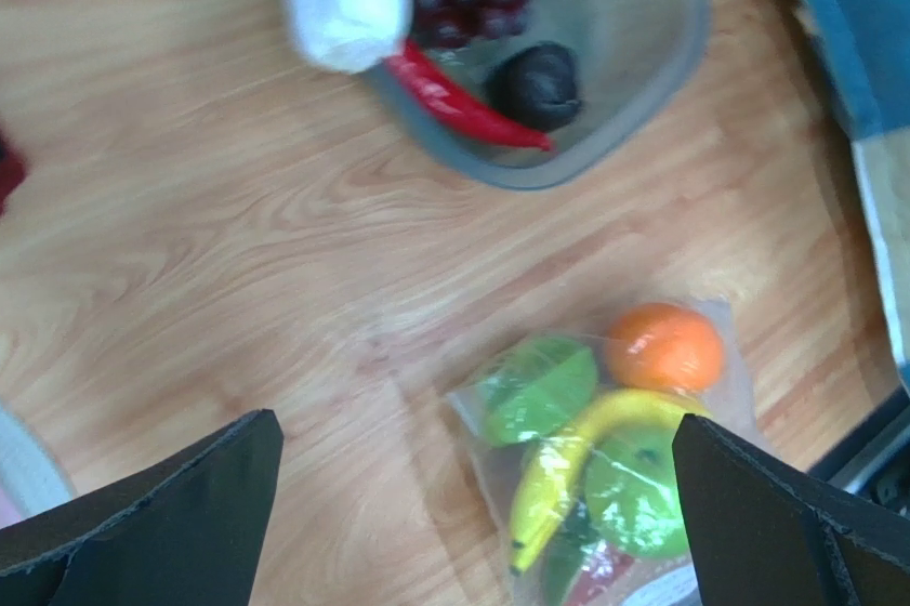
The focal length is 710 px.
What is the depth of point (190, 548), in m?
0.102
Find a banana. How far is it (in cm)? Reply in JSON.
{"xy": [627, 407], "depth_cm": 42.0}
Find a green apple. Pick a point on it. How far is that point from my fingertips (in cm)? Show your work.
Where the fingertips would meet: at (477, 430), depth: about 14.9 cm
Green apple: at (631, 475), depth: about 40.3 cm
Forward = object depth - fingertip depth = 40.3 - 14.9 = 25.4 cm
Right of the fingertips: about 8.7 cm
Down from the fingertips: about 5.9 cm
Straight-line distance = sqrt(forward^2 + right^2 + down^2) = sqrt(25.4^2 + 8.7^2 + 5.9^2) = 27.5 cm
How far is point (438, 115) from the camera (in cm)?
44.9
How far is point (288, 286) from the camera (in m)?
0.425
